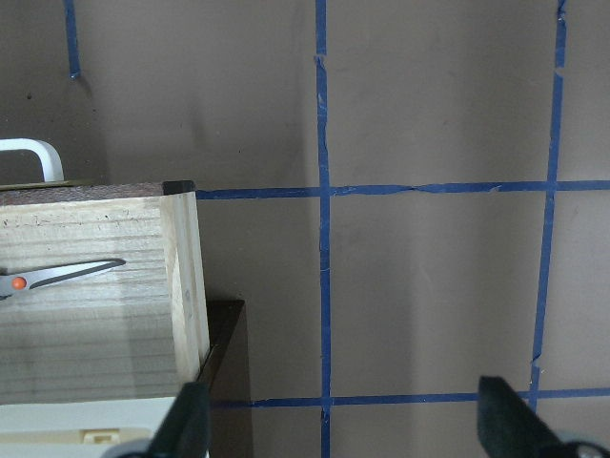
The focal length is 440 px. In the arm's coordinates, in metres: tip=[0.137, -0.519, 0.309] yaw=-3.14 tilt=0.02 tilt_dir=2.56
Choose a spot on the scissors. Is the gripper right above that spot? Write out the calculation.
Scissors: at (13, 283)
Where the gripper would land: (315, 248)
Error right in the picture ≈ -0.241 m
Error up in the picture ≈ -0.003 m
Picture right, in the arm's axes = (cos(yaw), sin(yaw)) = (cos(-3.14), sin(-3.14)) = (-1.000, -0.002)
Picture up, in the arm's axes = (-sin(yaw), cos(yaw)) = (0.002, -1.000)
Move = error right × picture right + error up × picture up = -0.241 × (-1.000, -0.002) + (-0.003) × (0.002, -1.000) = (0.241, 0.003) m
Goal = tip + move = (0.137, -0.519) + (0.241, 0.003) = (0.378, -0.516) m
Length of the move = √(0.241² + 0.003²) = 0.241 m
Lined up (within 0.02 m)? 0.241 ≥ 0.02, so no
